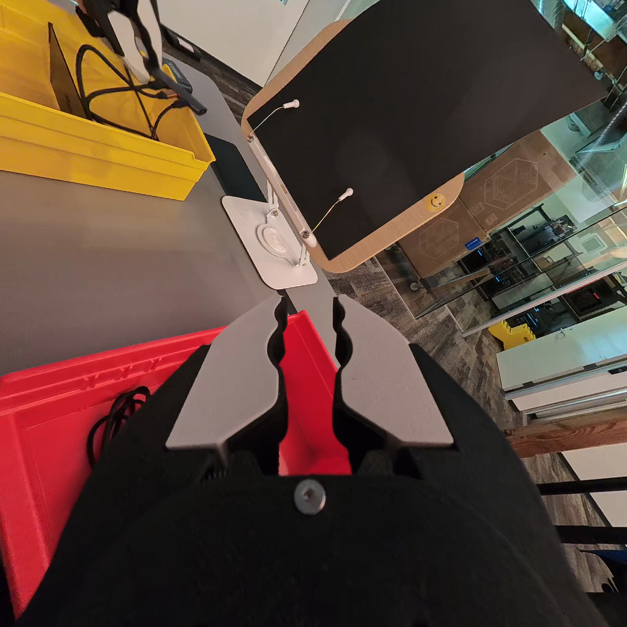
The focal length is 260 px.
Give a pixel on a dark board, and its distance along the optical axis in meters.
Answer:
[407, 119], 0.371 meters

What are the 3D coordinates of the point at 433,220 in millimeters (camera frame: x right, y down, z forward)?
(1269, -976, 2774)

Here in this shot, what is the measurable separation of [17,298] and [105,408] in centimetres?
13.7

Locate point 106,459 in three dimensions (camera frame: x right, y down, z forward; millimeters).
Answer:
(-47, 33, 60)

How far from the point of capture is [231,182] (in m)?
0.578

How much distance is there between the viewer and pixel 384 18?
0.384 m

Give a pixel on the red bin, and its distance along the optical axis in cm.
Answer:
(51, 424), 22.9 cm

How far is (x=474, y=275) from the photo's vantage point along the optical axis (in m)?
3.395

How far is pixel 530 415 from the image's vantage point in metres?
3.796

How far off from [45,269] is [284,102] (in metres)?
0.405

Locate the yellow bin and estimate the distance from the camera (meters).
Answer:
[102, 159], 0.331 meters

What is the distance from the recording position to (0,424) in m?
0.180

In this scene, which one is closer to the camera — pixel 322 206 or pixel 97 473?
pixel 97 473

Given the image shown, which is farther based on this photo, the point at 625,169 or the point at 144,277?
the point at 625,169

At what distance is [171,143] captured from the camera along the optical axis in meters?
0.462

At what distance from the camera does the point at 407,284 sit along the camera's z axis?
3226mm

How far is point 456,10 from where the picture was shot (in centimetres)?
37.5

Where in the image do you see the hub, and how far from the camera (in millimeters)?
[180,89], 391 millimeters

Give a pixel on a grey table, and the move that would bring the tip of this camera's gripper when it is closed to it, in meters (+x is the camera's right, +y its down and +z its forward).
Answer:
[119,254], offset (-0.252, -0.070, 0.197)

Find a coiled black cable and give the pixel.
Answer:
(115,417)

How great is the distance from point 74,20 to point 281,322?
553 millimetres

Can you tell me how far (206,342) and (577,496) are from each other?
537.6 centimetres

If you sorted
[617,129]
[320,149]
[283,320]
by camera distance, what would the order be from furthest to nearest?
1. [617,129]
2. [320,149]
3. [283,320]
